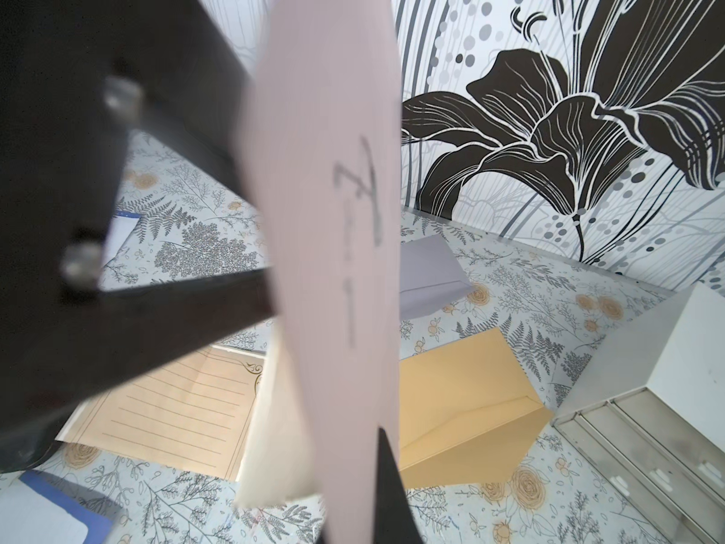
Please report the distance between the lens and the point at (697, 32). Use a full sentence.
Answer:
From the viewpoint of this photo, the point at (697, 32) is 307 millimetres away.
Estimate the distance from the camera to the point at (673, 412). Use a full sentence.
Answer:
The camera depth at the point at (673, 412) is 257 millimetres.
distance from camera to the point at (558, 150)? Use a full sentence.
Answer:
The distance from the camera to the point at (558, 150) is 435 millimetres.
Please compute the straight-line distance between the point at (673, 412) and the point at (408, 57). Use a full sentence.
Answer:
Measured point to point, the point at (673, 412) and the point at (408, 57) are 468 millimetres apart.
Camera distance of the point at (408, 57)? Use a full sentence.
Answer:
The camera is separated from the point at (408, 57) by 419 millimetres.
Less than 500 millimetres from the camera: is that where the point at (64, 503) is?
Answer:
Yep
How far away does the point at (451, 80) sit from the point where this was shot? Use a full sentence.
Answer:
From the lens, the point at (451, 80) is about 420 millimetres away.
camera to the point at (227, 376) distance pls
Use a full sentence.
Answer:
The range from the camera to the point at (227, 376) is 390 millimetres.
